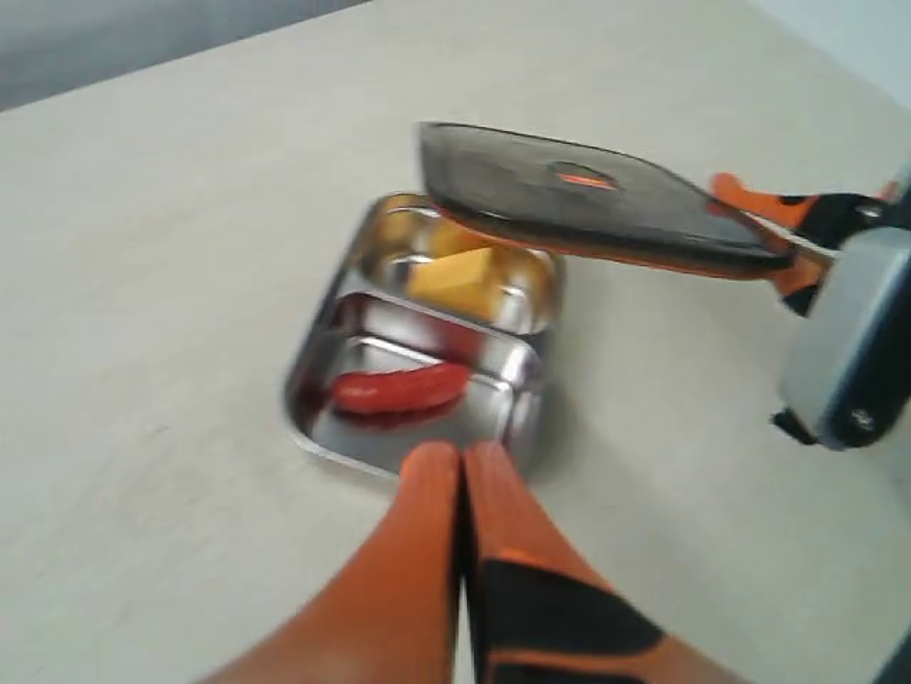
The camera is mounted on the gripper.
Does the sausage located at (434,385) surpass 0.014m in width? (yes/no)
yes
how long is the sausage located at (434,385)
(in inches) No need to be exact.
about 4in
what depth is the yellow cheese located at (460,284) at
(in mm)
about 504mm
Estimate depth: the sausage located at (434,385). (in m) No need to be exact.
about 0.47m
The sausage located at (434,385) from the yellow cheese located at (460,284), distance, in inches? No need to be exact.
about 3in
